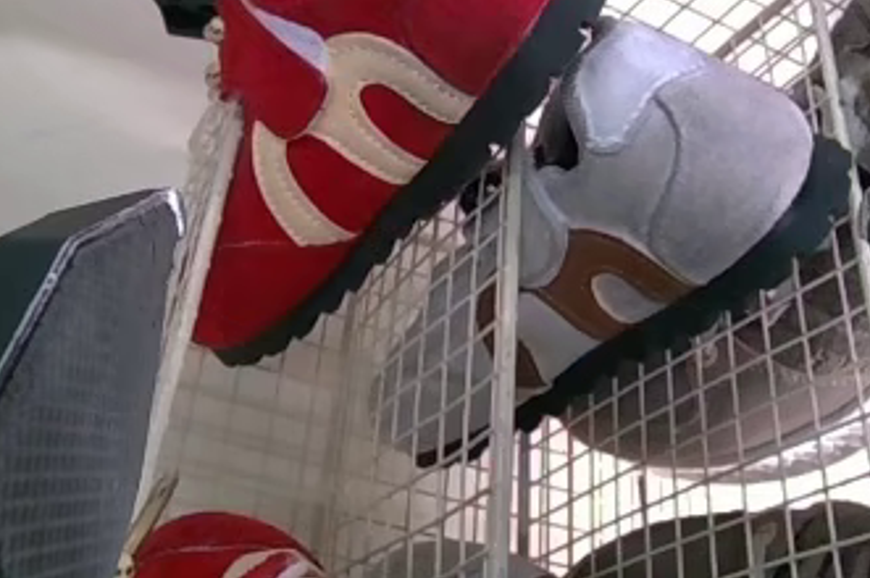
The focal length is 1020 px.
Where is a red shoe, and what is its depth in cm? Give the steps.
Pixel: (377, 77)
Opposite edges: (218, 11), (456, 192)
Size in the image = √((456 − 218)² + (192 − 11)²) = 299 px
Actual size ≈ 7.0 cm
Depth = focal length × actual size ÷ size in the image = 1020 × 7.0 ÷ 299 = 23.9 cm
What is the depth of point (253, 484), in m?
0.325
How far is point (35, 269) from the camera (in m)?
0.074
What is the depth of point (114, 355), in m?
0.085
